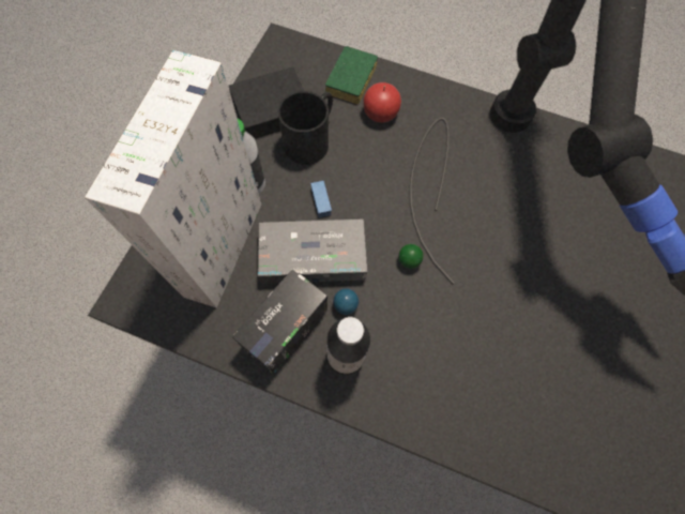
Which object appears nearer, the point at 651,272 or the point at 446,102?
the point at 651,272

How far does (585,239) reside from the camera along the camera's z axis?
778 mm

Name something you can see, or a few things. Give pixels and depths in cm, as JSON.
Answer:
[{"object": "bottle", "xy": [347, 345], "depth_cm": 55.2}, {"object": "block", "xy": [321, 199], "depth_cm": 77.4}, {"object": "ball", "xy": [346, 301], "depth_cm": 68.6}, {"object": "mug", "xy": [303, 118], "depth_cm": 82.3}]

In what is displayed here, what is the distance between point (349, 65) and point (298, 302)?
0.488 meters

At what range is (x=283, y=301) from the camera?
0.648 m

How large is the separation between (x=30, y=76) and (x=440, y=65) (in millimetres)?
1490

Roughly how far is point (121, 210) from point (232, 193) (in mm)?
221

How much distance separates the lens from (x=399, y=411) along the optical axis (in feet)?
2.187

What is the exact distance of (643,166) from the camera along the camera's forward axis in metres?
0.525

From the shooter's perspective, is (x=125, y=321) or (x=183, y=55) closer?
(x=183, y=55)

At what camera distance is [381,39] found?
1.764 meters

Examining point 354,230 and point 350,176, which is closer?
point 354,230

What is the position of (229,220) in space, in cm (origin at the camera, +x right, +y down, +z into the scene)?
(-16.2, -5.3, 65.9)

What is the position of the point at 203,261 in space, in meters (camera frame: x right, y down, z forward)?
(-0.184, 0.006, 0.610)

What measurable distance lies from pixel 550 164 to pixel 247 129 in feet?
1.792

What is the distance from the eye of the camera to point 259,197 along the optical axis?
765 millimetres

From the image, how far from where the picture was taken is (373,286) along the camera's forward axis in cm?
73.7

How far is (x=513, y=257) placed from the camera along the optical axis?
30.02 inches
